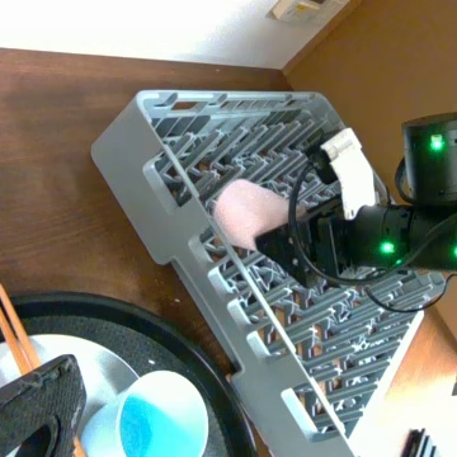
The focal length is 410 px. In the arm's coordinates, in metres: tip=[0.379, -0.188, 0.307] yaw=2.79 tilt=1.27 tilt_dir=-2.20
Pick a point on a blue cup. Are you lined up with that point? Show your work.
Blue cup: at (149, 424)
Going straight down, the gripper lands: below the picture
Offset right in the picture ~ 0.101 m
Offset up in the picture ~ 0.066 m
Picture right, in the arm's axes = (cos(yaw), sin(yaw)) = (cos(2.79), sin(2.79)) = (-0.939, 0.344)
Picture up, in the arm's axes = (-sin(yaw), cos(yaw)) = (-0.344, -0.939)
Move = offset right * picture right + offset up * picture up = 0.101 * (-0.939, 0.344) + 0.066 * (-0.344, -0.939) = (-0.118, -0.027) m
New position = tip + move = (0.379, -0.188) + (-0.118, -0.027) = (0.261, -0.215) m
Length of the move = sqrt((-0.118)**2 + (-0.027)**2) = 0.121 m
Lined up (within 0.02 m)? 0.121 >= 0.02, so no
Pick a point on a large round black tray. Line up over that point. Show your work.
Large round black tray: at (95, 317)
Going straight down, the gripper lands: below the picture
Offset right in the picture ~ 0.038 m
Offset up in the picture ~ 0.156 m
Picture right, in the arm's axes = (cos(yaw), sin(yaw)) = (cos(2.79), sin(2.79)) = (-0.939, 0.344)
Picture up, in the arm's axes = (-sin(yaw), cos(yaw)) = (-0.344, -0.939)
Move = offset right * picture right + offset up * picture up = 0.038 * (-0.939, 0.344) + 0.156 * (-0.344, -0.939) = (-0.089, -0.133) m
New position = tip + move = (0.379, -0.188) + (-0.089, -0.133) = (0.290, -0.321) m
Length of the move = sqrt((-0.089)**2 + (-0.133)**2) = 0.160 m
Lined up before moving (within 0.02 m)? 0.160 >= 0.02, so no
